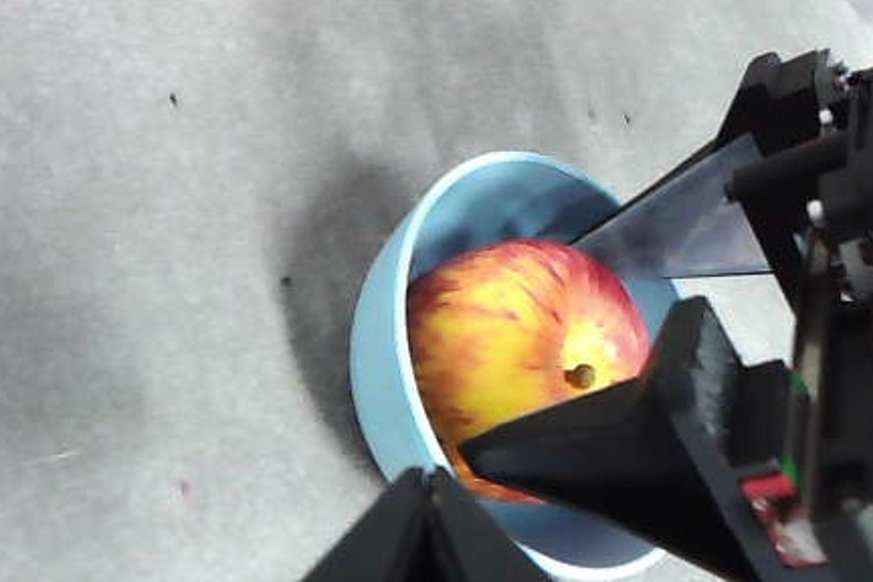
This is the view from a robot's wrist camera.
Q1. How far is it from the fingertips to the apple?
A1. Something like 11.7 cm.

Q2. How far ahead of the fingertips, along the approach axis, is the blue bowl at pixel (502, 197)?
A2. 16.5 cm along the approach axis.

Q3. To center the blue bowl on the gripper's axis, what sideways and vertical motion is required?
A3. Shift 2.2 cm to the right and 0.7 cm up.

